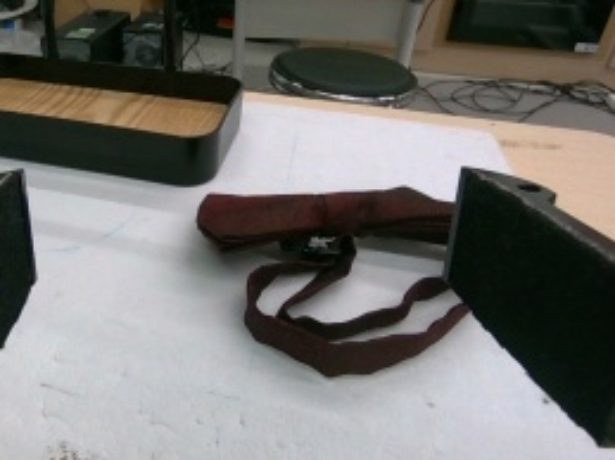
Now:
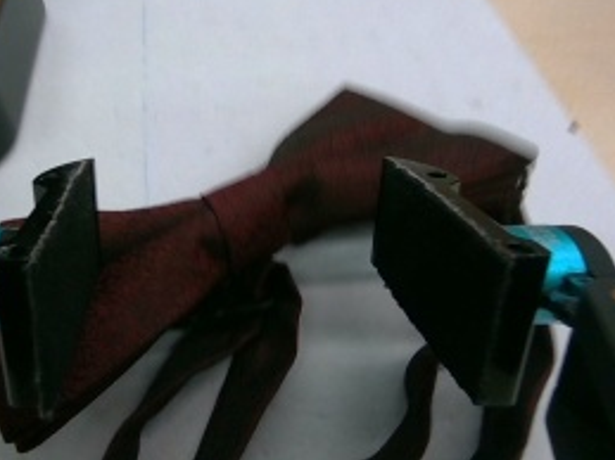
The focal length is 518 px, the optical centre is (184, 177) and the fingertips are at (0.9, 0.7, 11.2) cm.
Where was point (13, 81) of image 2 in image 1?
[224, 146]
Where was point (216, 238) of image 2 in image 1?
[322, 208]
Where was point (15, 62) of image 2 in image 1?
[227, 138]
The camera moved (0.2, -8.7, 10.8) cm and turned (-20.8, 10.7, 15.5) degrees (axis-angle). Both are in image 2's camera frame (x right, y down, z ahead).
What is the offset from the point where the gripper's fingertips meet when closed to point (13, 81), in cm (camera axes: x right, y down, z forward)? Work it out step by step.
In image 1: (224, 146)
Lens distortion: small
Corrected for the turn = (224, 146) rotated by (20.8, -10.7, -15.5) degrees = (88, -52)
Parallax in y = -52 - 81 = -133 px
Pixels from centre = -52 - 177 = -229 px
Depth = (focal length · move down - pixels from centre · move ahead) / parallax = (518 · (-8.7) - (-229) · 10.8) / (-133) = (-4506.6 - (-2473.2)) / (-133) = -2033.4 / (-133) = 15.3 cm
Right of the camera = (x - centre x) · depth / focal length = (13 - 184) · 15.3 / 518 = -5.1 cm
Down from the camera = (y - centre y) · depth / focal length = (81 - 177) · 15.3 / 518 = -2.8 cm
From the fingertips = (right, down, depth) - fingertips = (-5.1, -2.8, 15.3) - (0.9, 0.7, 11.2) = (-6.0, -3.5, 4.1) cm
Between the fingers? no
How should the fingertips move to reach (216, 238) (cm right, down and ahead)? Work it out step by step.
In image 1: (322, 208)
Lens distortion: small
Corrected for the turn = (322, 208) rotated by (20.8, -10.7, -15.5) degrees = (204, -8)
Parallax in y = -8 - 238 = -246 px
Pixels from centre = -8 - 177 = -185 px
Depth = (focal length · move down - pixels from centre · move ahead) / parallax = (518 · (-8.7) - (-185) · 10.8) / (-246) = (-4506.6 - (-1998)) / (-246) = -2508.6 / (-246) = 10.2 cm
Right of the camera = (x - centre x) · depth / focal length = (216 - 184) · 10.2 / 518 = 0.6 cm
Down from the camera = (y - centre y) · depth / focal length = (238 - 177) · 10.2 / 518 = 1.2 cm
From the fingertips = (right, down, depth) - fingertips = (0.6, 1.2, 10.2) - (0.9, 0.7, 11.2) = (-0.3, 0.5, -1.0) cm
Between the fingers? yes
